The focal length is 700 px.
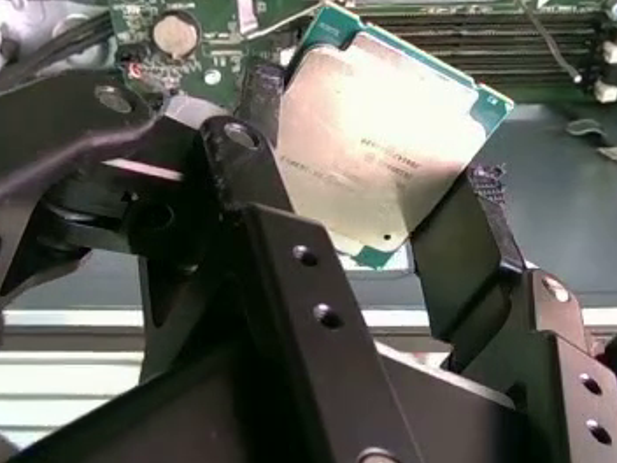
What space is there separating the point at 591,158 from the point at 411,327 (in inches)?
5.57

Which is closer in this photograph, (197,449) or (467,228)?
(197,449)

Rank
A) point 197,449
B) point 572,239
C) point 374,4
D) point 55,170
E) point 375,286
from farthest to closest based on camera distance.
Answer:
point 374,4
point 572,239
point 375,286
point 55,170
point 197,449

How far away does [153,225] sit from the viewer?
110 mm

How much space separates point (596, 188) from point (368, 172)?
0.181 m

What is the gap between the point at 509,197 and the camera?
29.0 cm

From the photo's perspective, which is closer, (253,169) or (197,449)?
(197,449)

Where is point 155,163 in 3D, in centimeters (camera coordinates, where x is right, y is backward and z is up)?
(-2.4, -10.7, 1.1)

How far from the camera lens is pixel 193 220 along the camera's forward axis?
0.363 ft

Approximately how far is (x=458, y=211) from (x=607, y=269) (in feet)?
0.435

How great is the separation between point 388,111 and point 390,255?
0.038 meters

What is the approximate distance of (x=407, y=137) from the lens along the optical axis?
14.4 cm

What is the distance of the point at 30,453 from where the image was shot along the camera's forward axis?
2.45 inches

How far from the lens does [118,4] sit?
0.314 meters

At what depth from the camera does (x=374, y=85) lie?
136 mm

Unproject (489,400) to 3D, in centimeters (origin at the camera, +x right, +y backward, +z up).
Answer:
(2.4, -9.4, -2.2)

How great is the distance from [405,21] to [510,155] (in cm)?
7.8

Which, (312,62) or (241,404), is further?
(312,62)

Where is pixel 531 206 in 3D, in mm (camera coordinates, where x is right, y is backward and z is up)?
(92, -285, 11)

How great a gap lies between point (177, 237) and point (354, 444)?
5.5 centimetres

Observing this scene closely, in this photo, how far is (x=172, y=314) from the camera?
0.105 metres

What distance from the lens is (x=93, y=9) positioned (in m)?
0.333

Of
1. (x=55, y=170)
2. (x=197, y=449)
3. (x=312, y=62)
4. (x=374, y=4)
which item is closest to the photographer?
(x=197, y=449)
